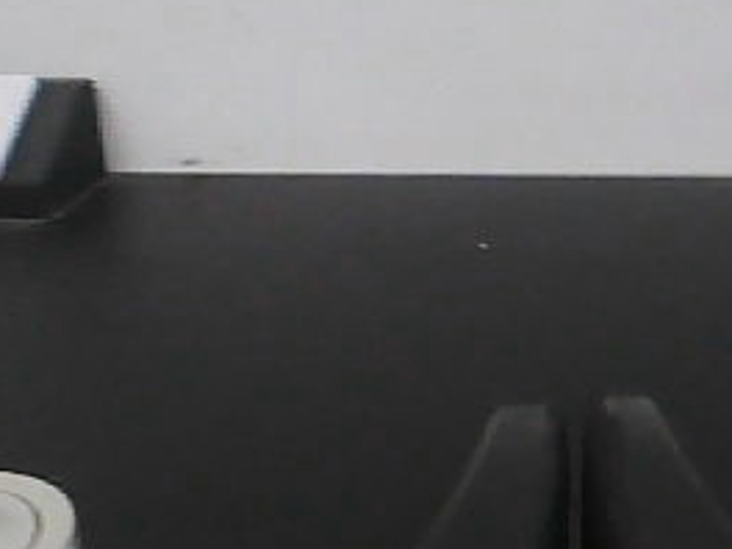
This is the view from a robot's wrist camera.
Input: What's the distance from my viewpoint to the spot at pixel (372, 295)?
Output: The depth is 29.8 inches.
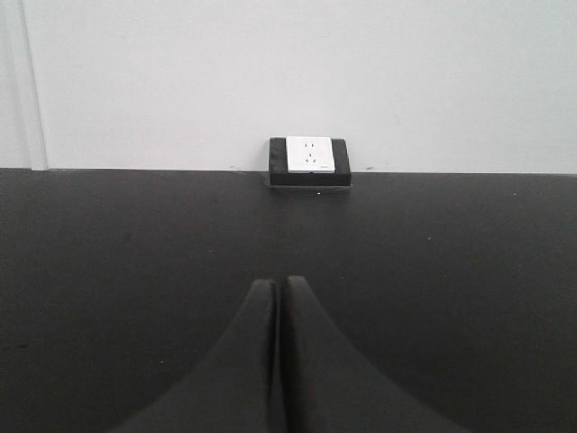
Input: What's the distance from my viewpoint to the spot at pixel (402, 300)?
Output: The depth is 18.4 inches.
